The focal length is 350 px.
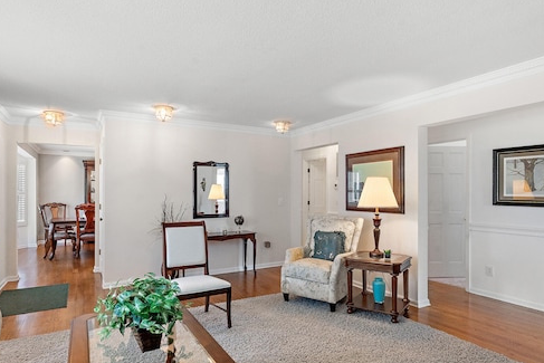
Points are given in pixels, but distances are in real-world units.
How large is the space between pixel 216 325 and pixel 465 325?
237 centimetres

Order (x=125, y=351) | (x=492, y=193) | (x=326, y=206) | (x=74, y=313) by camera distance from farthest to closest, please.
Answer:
1. (x=326, y=206)
2. (x=492, y=193)
3. (x=74, y=313)
4. (x=125, y=351)

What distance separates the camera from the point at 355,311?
12.0 ft

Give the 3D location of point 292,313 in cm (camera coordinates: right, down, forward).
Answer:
(21, 139, 362)

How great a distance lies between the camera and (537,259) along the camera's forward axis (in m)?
3.81

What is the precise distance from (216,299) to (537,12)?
386cm

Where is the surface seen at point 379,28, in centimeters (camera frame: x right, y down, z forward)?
(71, -101, 238)

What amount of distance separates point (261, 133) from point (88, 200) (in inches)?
225

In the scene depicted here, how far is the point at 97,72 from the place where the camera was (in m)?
3.20

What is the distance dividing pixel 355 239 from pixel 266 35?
103 inches

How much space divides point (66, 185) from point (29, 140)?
429 centimetres

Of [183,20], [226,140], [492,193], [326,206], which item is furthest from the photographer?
[326,206]

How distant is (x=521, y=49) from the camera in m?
2.70

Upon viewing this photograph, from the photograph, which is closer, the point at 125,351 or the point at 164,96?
the point at 125,351

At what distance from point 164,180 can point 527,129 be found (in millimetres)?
4564

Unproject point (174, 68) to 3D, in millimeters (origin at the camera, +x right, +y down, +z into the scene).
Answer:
(-857, -986, 3129)

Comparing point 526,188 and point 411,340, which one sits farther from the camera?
point 526,188

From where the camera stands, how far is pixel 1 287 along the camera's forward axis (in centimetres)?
456

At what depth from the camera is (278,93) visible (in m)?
3.87

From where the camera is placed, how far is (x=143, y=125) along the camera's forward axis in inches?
194

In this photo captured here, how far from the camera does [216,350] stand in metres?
1.79

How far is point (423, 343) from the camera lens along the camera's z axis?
286 centimetres
